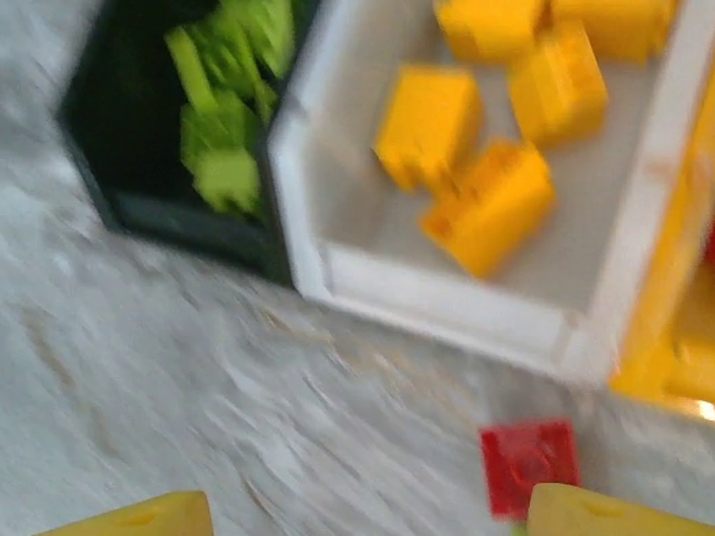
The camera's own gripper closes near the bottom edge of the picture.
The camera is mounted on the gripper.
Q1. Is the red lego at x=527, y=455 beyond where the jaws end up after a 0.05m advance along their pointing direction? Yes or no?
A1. yes

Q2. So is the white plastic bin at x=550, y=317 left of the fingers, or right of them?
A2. right

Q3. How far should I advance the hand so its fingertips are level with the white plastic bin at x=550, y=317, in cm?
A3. 8.5cm

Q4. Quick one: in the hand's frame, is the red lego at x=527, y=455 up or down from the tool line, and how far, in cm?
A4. 5.3cm down

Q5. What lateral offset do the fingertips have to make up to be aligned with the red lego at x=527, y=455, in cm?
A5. 5.7cm to the right

